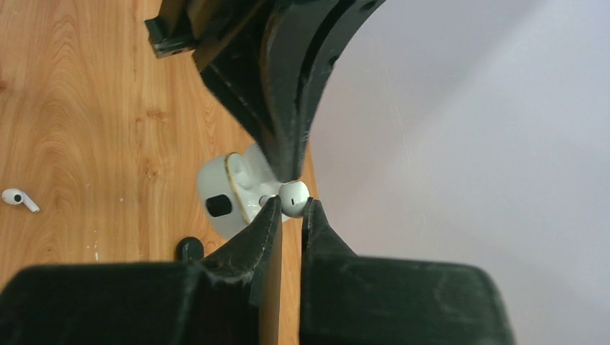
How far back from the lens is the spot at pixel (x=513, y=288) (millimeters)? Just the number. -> 520
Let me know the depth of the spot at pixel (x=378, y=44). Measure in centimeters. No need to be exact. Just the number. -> 74
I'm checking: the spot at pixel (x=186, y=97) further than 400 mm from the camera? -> yep
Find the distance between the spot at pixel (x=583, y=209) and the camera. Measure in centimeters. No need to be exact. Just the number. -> 49
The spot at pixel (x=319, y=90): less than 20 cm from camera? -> yep
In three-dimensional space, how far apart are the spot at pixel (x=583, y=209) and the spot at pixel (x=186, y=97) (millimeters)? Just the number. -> 663
